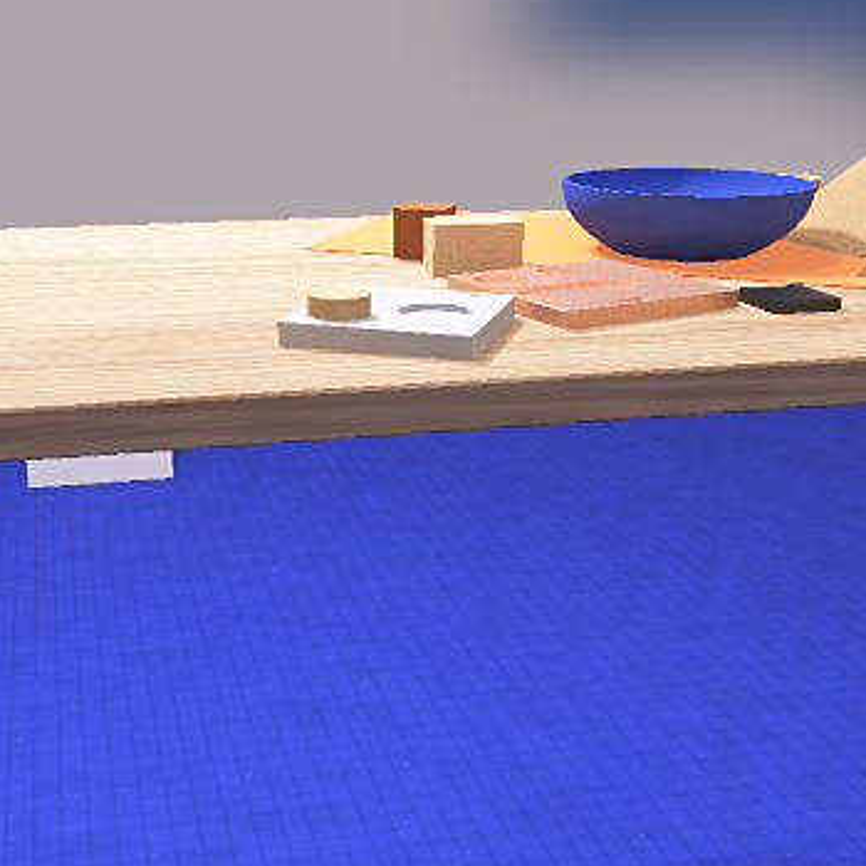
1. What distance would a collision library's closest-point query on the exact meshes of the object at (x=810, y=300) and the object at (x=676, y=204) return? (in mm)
approximately 93 millimetres
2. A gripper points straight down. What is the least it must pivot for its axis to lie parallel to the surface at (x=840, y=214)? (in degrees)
approximately 58°
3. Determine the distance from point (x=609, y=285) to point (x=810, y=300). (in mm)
approximately 130 millimetres
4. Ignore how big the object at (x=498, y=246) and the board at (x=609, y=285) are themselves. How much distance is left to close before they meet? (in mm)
approximately 26 millimetres
